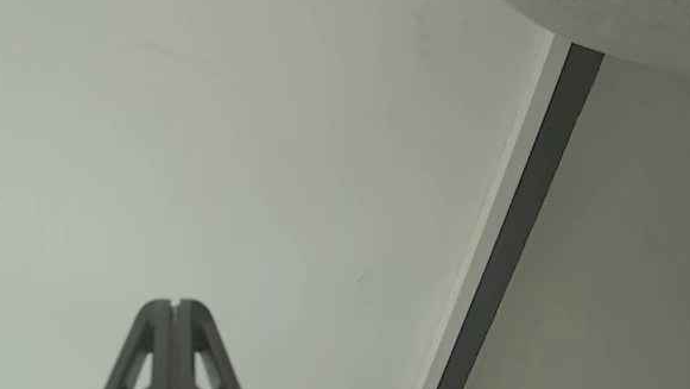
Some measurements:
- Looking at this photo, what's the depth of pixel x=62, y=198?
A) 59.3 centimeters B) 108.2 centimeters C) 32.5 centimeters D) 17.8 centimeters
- A) 59.3 centimeters
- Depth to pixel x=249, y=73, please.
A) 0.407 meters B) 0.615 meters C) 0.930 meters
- B) 0.615 meters
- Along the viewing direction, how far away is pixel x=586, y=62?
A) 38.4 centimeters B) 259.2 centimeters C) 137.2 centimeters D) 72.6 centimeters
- D) 72.6 centimeters
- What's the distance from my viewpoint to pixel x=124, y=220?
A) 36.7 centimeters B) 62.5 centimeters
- B) 62.5 centimeters
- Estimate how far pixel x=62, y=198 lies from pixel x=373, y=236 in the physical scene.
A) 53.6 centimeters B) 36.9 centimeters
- B) 36.9 centimeters
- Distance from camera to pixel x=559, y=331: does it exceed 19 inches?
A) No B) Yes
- B) Yes
